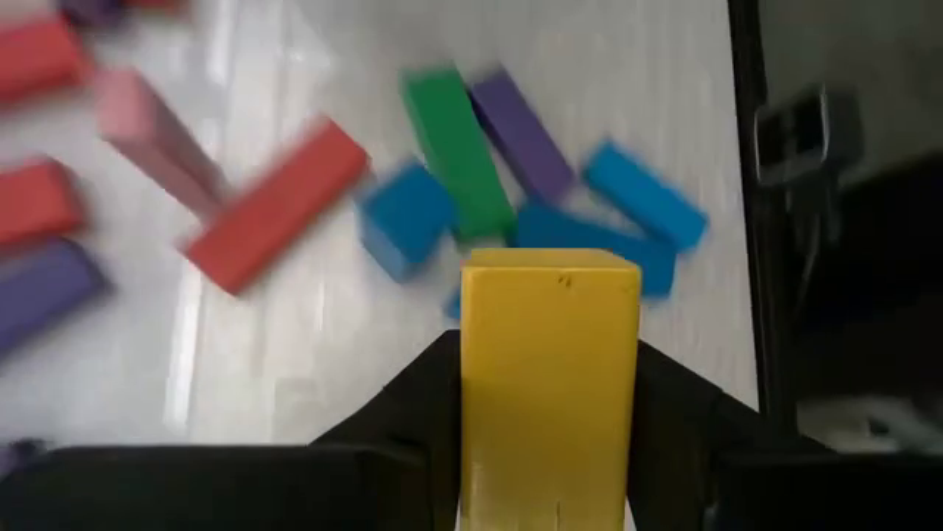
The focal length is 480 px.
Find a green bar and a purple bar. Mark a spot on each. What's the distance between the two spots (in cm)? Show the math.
Green bar: at (458, 148), depth ≈ 24.0 cm
Purple bar: at (519, 133), depth ≈ 25.1 cm
Gap in the image plane ≈ 3.3 cm
Depth gap = 25.1 - 24.0 = 1.1 cm
Straight-line distance = sqrt(gap in the image plane^2 + depth gap^2) = sqrt(3.3^2 + 1.1^2) = 3.5 cm
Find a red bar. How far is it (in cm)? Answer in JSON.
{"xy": [276, 205], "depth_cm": 21.4}
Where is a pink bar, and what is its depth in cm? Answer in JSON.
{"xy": [155, 136], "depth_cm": 15.6}
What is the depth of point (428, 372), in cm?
8.2
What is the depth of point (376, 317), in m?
0.231
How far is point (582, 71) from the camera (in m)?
0.285
